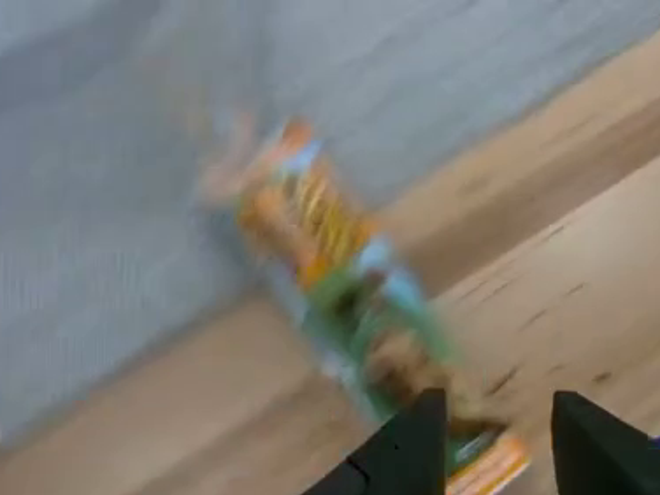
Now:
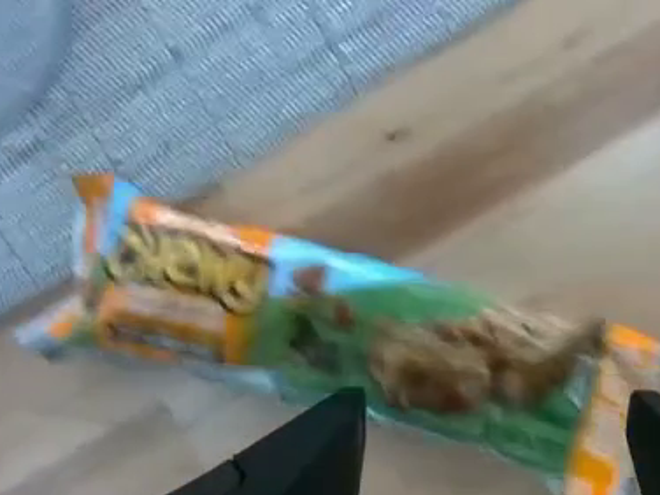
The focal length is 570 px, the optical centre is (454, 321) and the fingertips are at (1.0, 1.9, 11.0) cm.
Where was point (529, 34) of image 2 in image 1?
[558, 118]
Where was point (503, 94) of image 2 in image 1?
[540, 158]
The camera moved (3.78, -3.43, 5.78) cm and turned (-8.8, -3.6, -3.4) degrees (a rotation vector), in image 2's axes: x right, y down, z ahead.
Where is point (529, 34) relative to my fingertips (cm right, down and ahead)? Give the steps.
In image 1: (558, 118)
Lens distortion: small
With the camera's turn undone = (558, 118) rotated by (8.8, 3.6, 3.4) degrees = (620, 17)
Parallax in x = 620 - 529 = 91 px
Pixels from centre = 620 - 454 = 166 px
Depth = (focal length * move right - pixels from centre * move ahead) / parallax = (570 * 3.78 - 166 * 5.78) / 91 = (2154.6 - 959.48) / 91 = 1195.12 / 91 = 13.1 cm
Right of the camera = (x - centre x) * depth / focal length = (529 - 454) * 13.1 / 570 = 1.7 cm
Down from the camera = (y - centre y) * depth / focal length = (34 - 321) * 13.1 / 570 = -6.6 cm
Offset = (right, down, depth) - fingertips = (1.7, -6.6, 13.1) - (1.0, 1.9, 11.0) = (0.7, -8.5, 2.1) cm
Between the fingers? no
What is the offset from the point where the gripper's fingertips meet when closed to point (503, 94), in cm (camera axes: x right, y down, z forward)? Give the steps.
In image 1: (540, 158)
Lens distortion: small
With the camera's turn undone = (540, 158) rotated by (8.8, 3.6, 3.4) degrees = (596, 62)
Parallax in x = 596 - 503 = 93 px
Pixels from centre = 596 - 454 = 142 px
Depth = (focal length * move right - pixels from centre * move ahead) / parallax = (570 * 3.78 - 142 * 5.78) / 93 = (2154.6 - 820.76) / 93 = 1333.84 / 93 = 14.3 cm
Right of the camera = (x - centre x) * depth / focal length = (503 - 454) * 14.3 / 570 = 1.2 cm
Down from the camera = (y - centre y) * depth / focal length = (94 - 321) * 14.3 / 570 = -5.7 cm
Offset = (right, down, depth) - fingertips = (1.2, -5.7, 14.3) - (1.0, 1.9, 11.0) = (0.2, -7.6, 3.3) cm
Between the fingers? no
